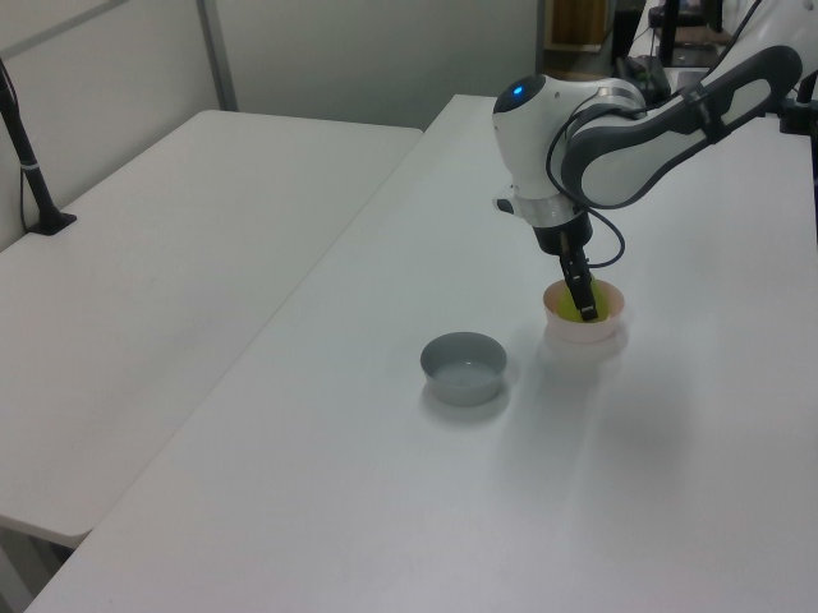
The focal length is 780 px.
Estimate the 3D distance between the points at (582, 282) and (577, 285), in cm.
0.8
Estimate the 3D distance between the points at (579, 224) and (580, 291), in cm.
9.1
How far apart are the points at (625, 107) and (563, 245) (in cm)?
21.0
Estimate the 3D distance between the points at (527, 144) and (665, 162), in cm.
16.5
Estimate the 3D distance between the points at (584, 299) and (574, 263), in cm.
5.4
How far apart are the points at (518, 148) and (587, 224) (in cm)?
16.0
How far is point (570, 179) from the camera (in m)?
0.86
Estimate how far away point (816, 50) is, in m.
0.78
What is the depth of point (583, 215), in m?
1.01
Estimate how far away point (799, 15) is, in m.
0.77
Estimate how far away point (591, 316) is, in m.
1.09
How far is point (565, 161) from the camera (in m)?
0.86
